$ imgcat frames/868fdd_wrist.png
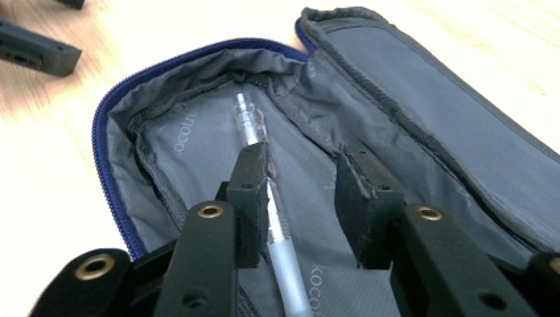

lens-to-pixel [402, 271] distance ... 70 mm
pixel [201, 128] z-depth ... 171 mm
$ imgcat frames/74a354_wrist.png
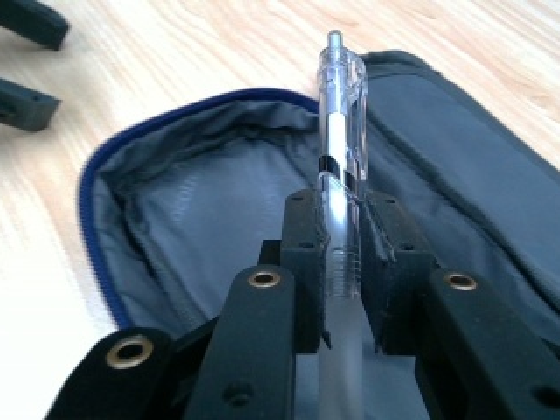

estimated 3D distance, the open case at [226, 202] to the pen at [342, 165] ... 100 mm
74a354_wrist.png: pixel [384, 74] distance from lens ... 223 mm
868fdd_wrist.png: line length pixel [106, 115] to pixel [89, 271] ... 92 mm
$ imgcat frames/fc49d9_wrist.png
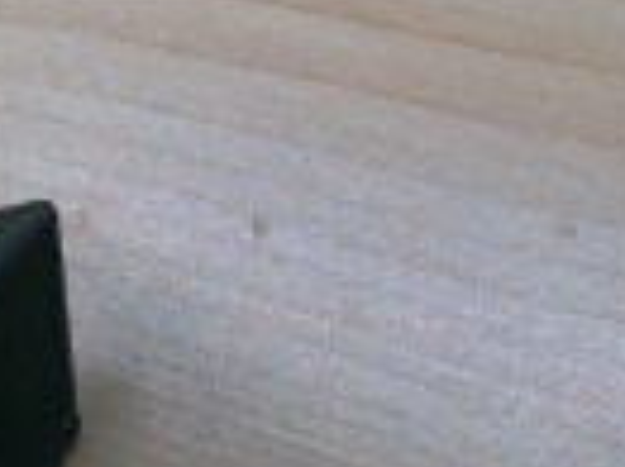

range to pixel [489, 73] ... 122 mm
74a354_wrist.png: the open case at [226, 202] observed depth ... 190 mm
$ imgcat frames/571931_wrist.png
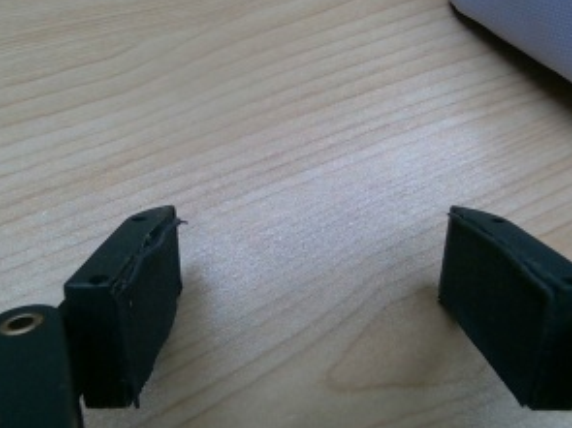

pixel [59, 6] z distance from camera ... 161 mm
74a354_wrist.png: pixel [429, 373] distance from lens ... 69 mm
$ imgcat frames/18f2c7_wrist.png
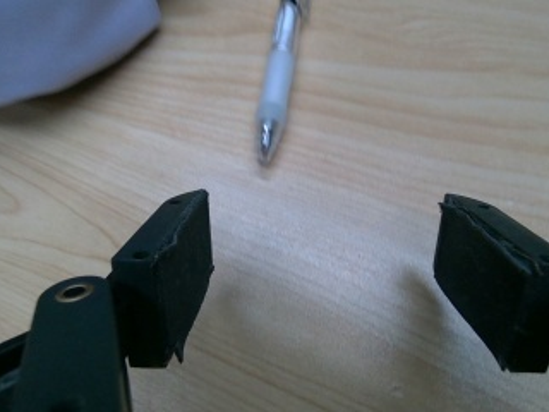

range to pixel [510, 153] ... 132 mm
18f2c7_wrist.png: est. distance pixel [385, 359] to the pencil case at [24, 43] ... 154 mm
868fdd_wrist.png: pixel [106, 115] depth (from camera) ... 128 mm
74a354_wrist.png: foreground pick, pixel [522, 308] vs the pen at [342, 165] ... The pen at [342, 165]
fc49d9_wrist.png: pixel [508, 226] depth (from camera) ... 113 mm
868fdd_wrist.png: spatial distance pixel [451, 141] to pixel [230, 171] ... 119 mm
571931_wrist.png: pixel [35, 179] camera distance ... 122 mm
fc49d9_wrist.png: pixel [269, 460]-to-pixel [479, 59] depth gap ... 21 mm
